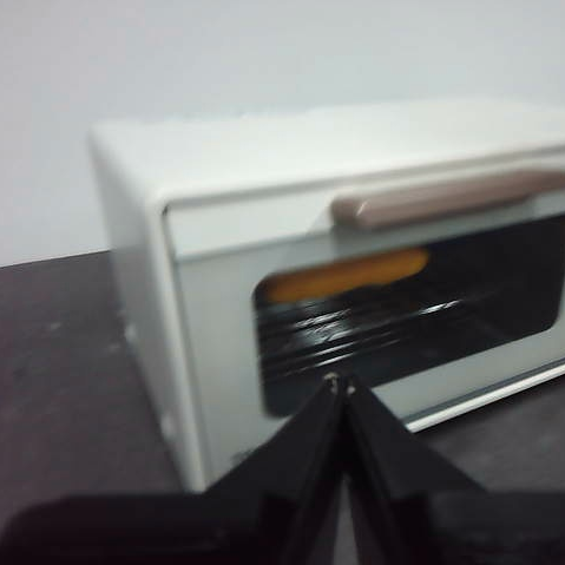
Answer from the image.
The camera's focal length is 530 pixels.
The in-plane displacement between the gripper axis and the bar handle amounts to 2.0 inches right and 0.8 inches up.
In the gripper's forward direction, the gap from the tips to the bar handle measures 5.7 inches.
